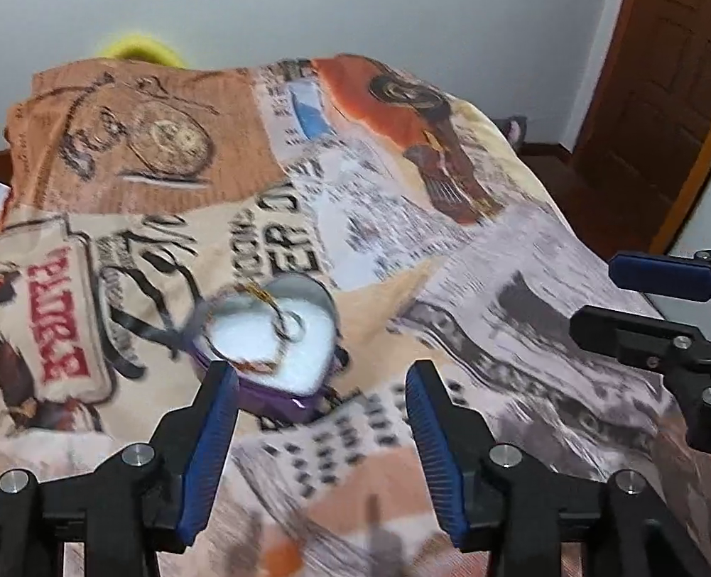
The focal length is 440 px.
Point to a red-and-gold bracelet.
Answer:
(280,313)

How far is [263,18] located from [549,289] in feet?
4.178

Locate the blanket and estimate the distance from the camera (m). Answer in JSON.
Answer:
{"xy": [501, 246], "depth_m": 0.401}

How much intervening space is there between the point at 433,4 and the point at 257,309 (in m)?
1.550

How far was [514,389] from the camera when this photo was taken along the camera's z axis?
0.264 meters

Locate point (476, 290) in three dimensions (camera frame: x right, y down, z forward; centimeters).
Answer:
(9.4, 0.2, 32.9)

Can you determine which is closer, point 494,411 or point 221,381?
point 221,381

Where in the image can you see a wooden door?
(692,19)

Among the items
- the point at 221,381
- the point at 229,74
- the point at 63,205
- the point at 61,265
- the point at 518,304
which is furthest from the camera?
the point at 229,74

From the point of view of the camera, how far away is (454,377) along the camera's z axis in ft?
0.870

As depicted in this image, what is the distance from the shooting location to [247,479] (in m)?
0.226

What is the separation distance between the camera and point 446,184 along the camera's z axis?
22.04 inches

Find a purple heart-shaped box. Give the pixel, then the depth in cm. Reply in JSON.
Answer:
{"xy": [252, 397], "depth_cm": 25.1}

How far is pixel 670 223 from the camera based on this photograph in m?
1.077

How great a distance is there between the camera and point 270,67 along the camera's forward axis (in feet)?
2.539

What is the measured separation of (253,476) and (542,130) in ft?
7.489

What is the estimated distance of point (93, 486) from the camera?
6.4 centimetres

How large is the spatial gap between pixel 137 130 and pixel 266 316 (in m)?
0.378

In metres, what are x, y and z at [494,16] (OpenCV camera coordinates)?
(0.594, -1.096, 1.470)

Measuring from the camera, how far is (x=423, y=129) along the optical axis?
665 mm

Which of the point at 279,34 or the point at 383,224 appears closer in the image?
the point at 383,224
